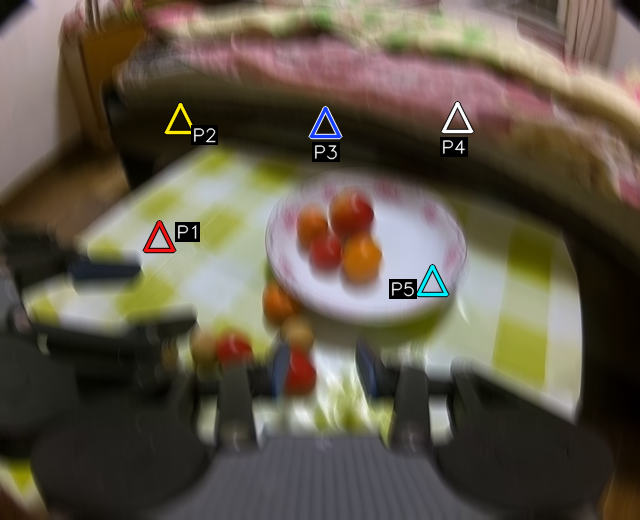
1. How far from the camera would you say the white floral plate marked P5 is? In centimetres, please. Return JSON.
{"result_cm": 24.7}
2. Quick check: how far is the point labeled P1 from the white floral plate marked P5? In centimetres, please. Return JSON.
{"result_cm": 29.9}
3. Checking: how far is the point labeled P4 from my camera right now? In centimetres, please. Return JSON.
{"result_cm": 23.9}
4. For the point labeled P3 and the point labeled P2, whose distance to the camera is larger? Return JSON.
{"result": "point labeled P2"}
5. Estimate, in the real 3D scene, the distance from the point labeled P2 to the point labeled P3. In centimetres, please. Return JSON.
{"result_cm": 33.7}
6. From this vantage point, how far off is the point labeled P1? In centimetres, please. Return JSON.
{"result_cm": 31.1}
